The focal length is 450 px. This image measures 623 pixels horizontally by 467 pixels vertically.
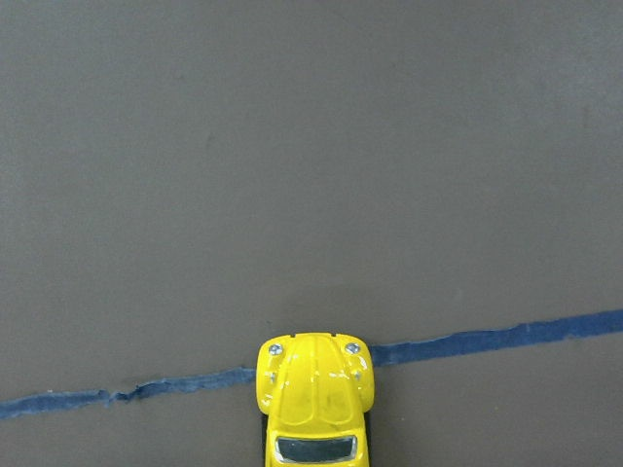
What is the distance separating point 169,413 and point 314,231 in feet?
0.342

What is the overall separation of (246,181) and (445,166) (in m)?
0.091

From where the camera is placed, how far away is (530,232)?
0.674ft

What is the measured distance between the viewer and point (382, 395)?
0.662 feet

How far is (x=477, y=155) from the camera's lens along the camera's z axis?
0.208 meters

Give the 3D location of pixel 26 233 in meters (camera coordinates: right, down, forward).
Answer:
(-0.131, -0.001, 0.207)

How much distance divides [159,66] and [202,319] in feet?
0.391

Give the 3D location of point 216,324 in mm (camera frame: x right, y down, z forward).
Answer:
(-43, 40, 204)

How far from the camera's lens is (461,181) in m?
0.207

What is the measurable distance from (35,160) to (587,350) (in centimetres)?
26.6

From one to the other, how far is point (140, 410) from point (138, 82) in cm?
15.0

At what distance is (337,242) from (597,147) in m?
0.127

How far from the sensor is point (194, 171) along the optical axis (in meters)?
0.208

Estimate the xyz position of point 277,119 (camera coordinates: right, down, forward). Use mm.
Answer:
(-16, -54, 209)

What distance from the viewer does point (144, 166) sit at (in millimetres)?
209

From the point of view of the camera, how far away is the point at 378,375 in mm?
202

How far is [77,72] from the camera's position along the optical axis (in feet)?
0.693

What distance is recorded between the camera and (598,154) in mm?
207
